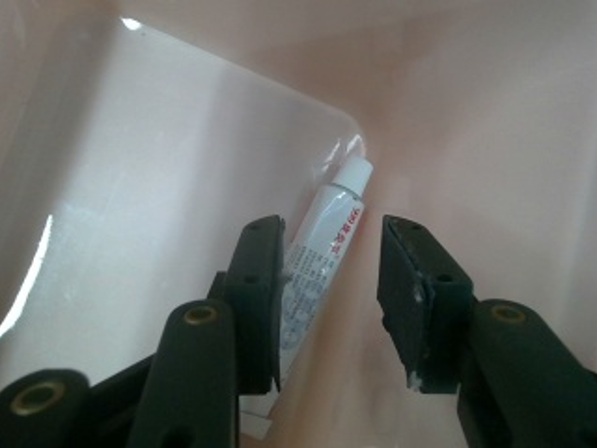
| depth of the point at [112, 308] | 164 millimetres |
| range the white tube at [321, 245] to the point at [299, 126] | 58 millimetres |
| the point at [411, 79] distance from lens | 149 millimetres |
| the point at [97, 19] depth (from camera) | 162 millimetres |
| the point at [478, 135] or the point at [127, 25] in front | the point at [478, 135] |
